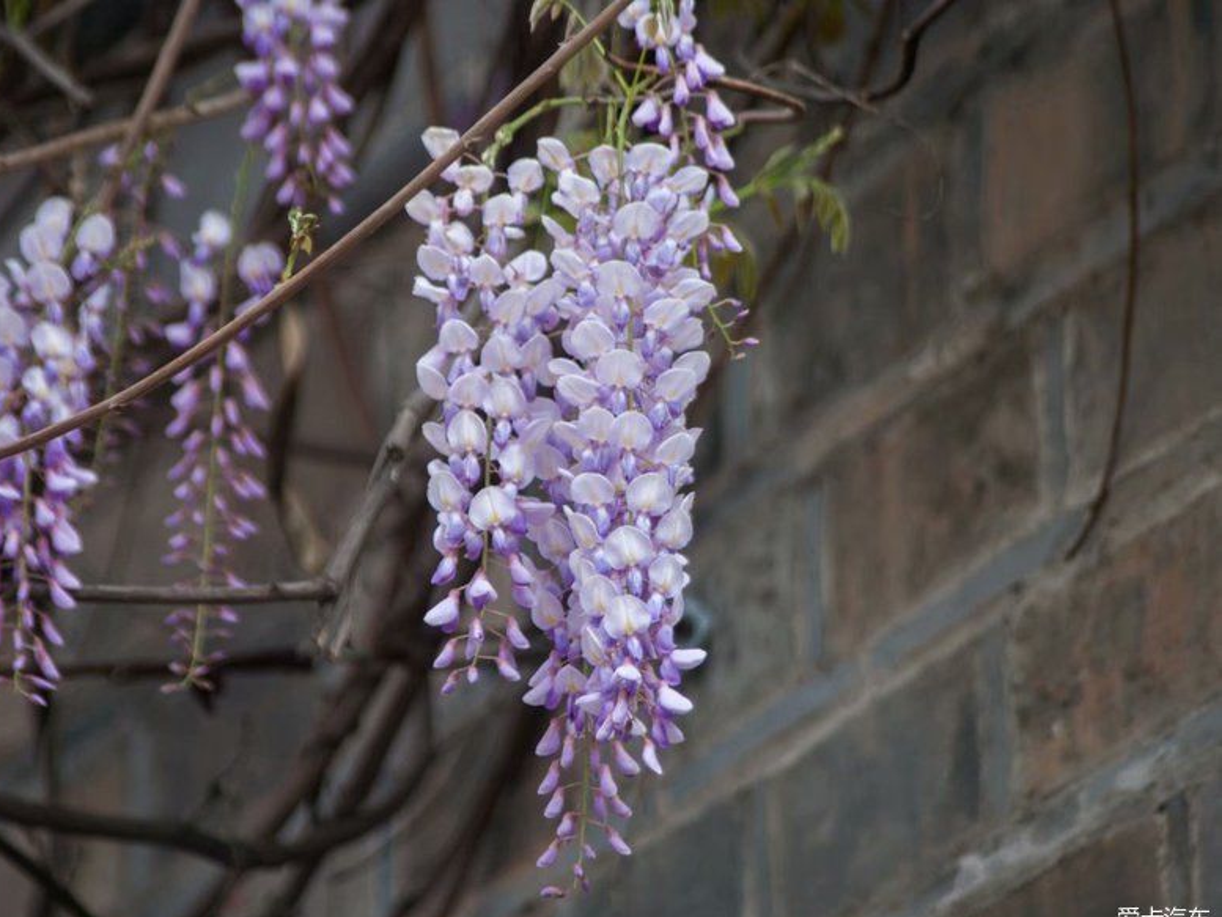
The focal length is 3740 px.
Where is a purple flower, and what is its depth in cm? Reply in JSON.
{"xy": [483, 401], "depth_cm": 125.6}
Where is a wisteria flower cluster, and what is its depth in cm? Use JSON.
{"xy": [18, 406], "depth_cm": 139.5}
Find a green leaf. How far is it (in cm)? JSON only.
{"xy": [804, 187], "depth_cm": 145.8}
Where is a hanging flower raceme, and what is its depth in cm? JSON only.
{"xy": [620, 474], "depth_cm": 124.1}
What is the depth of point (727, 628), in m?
1.692
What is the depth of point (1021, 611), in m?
1.526
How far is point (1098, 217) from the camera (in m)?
1.557
